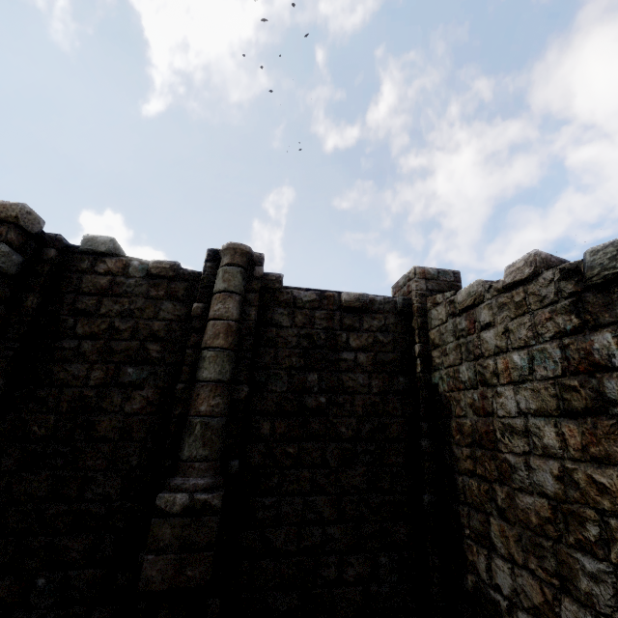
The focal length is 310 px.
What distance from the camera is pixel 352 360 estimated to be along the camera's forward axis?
6.96m

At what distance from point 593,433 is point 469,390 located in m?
2.10

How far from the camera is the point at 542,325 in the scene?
4.23m

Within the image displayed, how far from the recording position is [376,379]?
6.90 m

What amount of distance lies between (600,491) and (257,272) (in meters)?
6.28

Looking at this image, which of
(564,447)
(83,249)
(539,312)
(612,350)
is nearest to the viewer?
(612,350)

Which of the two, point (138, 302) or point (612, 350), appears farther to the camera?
point (138, 302)

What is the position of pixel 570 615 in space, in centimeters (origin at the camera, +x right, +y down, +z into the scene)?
(293, 344, 346)

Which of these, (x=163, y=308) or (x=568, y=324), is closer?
(x=568, y=324)

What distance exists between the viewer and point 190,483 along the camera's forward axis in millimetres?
5031

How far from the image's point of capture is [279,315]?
278 inches

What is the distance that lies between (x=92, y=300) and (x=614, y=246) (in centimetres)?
848

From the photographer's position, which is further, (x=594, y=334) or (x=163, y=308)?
(x=163, y=308)

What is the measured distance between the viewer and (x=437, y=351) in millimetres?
6672

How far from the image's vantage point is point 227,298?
6391mm

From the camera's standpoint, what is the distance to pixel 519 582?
4.13m

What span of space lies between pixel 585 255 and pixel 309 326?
4837 millimetres

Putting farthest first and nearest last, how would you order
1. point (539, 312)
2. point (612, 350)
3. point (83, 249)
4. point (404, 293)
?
1. point (404, 293)
2. point (83, 249)
3. point (539, 312)
4. point (612, 350)

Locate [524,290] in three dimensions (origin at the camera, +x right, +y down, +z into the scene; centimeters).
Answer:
(321, -28, 459)

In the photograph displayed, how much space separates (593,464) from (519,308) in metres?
2.13

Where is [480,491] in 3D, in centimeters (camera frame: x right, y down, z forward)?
(277, 294, 499)

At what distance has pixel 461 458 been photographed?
5539mm

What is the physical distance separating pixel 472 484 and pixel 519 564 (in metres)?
1.14
